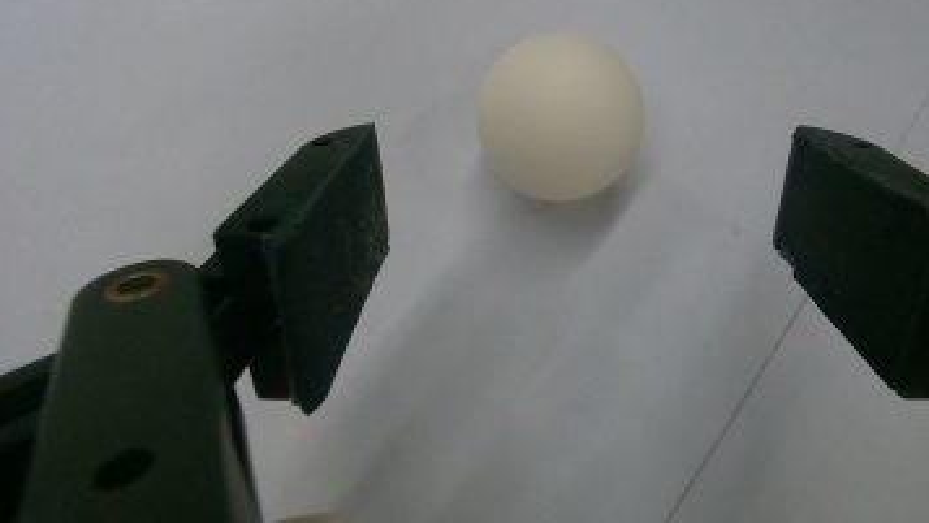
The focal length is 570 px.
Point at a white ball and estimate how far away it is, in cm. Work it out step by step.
Pixel: (560, 115)
Opposite edges: (560, 35), (560, 199)
Apparent size = 199 - 35 = 164 px
Actual size ≈ 3.7 cm
Distance from the camera = focal length · actual size / apparent size = 570 · 3.7 / 164 = 12.9 cm
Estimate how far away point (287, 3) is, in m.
0.17
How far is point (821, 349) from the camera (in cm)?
13.9
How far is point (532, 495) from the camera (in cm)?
12.1
